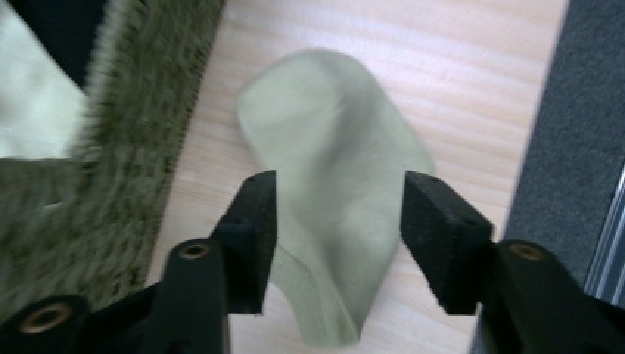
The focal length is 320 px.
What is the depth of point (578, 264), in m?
0.78
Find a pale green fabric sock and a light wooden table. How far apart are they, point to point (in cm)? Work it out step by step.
Pale green fabric sock: at (335, 183), depth: about 15.7 cm
Light wooden table: at (459, 67), depth: about 15.7 cm
Offset in the image plane: about 8.4 cm
Depth offset = 15.7 - 15.7 = 0.0 cm
Distance = sqrt(offset in the image plane^2 + depth offset^2) = sqrt(8.4^2 + 0.0^2) = 8.4 cm
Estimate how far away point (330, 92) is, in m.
0.15
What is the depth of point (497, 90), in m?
0.16
